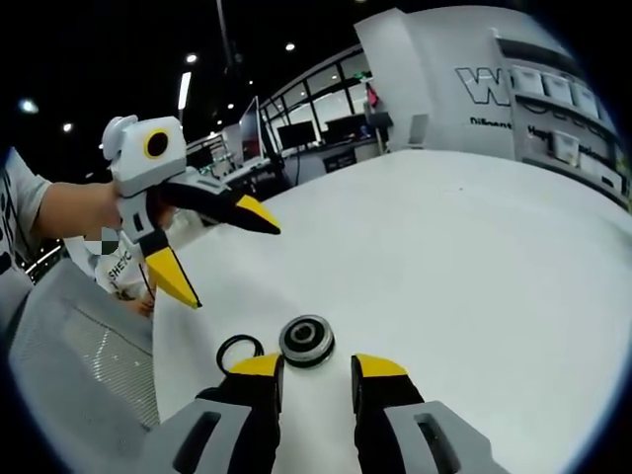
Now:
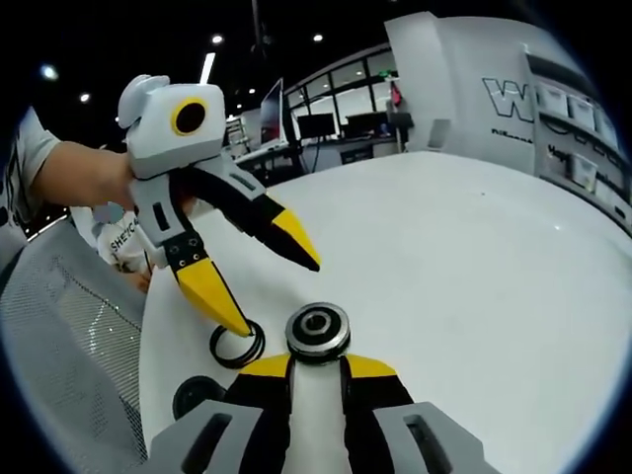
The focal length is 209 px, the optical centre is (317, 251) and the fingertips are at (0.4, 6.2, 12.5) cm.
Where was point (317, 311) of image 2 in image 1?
[304, 323]
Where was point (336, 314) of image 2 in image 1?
[320, 324]
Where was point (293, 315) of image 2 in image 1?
[284, 328]
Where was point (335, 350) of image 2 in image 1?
[321, 355]
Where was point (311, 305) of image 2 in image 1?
[299, 318]
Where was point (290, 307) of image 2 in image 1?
[282, 321]
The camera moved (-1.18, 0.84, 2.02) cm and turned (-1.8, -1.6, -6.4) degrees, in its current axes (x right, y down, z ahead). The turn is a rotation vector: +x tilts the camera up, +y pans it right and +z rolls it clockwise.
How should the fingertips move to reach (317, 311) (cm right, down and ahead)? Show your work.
In image 1: (304, 323)
Lens distortion: too large to triangulate
Depth ≈ 13.6 cm
Right of the camera = (x - centre x) * depth / focal length = (317 - 317) * 13.6 / 209 = 0.0 cm
Down from the camera = (y - centre y) * depth / focal length = (311 - 251) * 13.6 / 209 = 3.9 cm
From the fingertips = (right, down, depth) - fingertips = (0.0, 3.9, 13.6) - (0.4, 6.2, 12.5) = (-0.4, -2.3, 1.1) cm
Between the fingers? no
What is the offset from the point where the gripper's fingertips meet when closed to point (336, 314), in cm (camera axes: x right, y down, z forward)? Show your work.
In image 1: (320, 324)
Lens distortion: small
Corrected for the turn = (320, 324) rotated by (1.8, 1.6, 6.4) degrees = (318, 317)
Shift in x = 318 - 336 = -18 px
Pixels from centre = 318 - 317 = 1 px
Depth = (focal length * move right - pixels from centre * move ahead) / shift = (209 * (-1.18) - 1 * 2.02) / (-18) = (-246.62 - 2.02) / (-18) = -248.64 / (-18) = 13.8 cm
Right of the camera = (x - centre x) * depth / focal length = (336 - 317) * 13.8 / 209 = 1.3 cm
Down from the camera = (y - centre y) * depth / focal length = (314 - 251) * 13.8 / 209 = 4.2 cm
From the fingertips = (right, down, depth) - fingertips = (1.3, 4.2, 13.8) - (0.4, 6.2, 12.5) = (0.9, -2.0, 1.3) cm
Between the fingers? no
